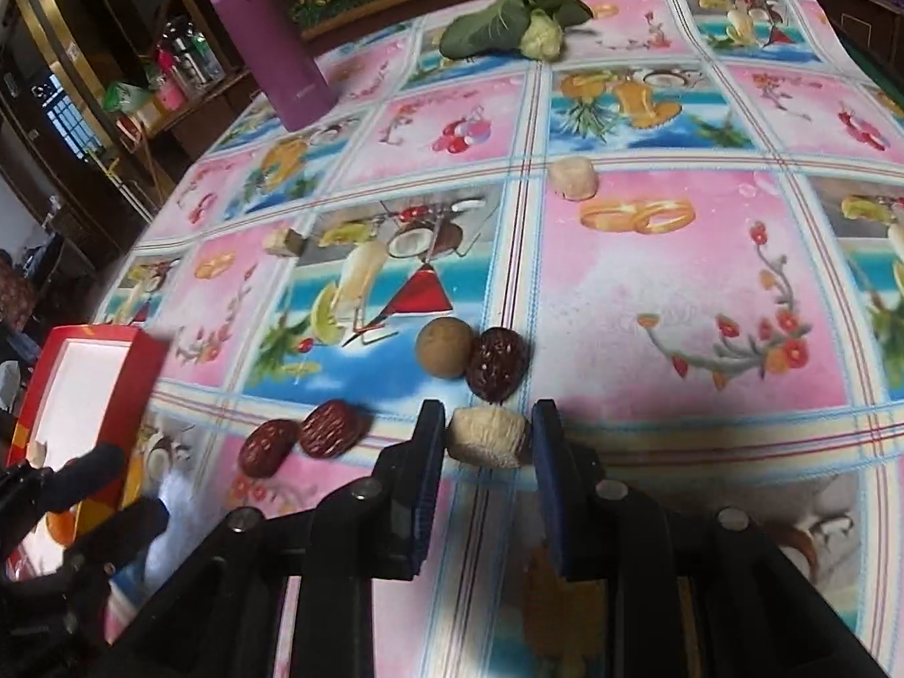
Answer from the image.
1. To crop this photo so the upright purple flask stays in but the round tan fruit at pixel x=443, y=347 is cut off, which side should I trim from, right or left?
Right.
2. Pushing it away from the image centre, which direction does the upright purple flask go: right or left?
Left.
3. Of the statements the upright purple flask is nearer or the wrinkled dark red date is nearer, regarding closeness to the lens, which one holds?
The wrinkled dark red date is nearer.
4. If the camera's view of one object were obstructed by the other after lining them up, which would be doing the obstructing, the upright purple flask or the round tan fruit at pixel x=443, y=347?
The round tan fruit.
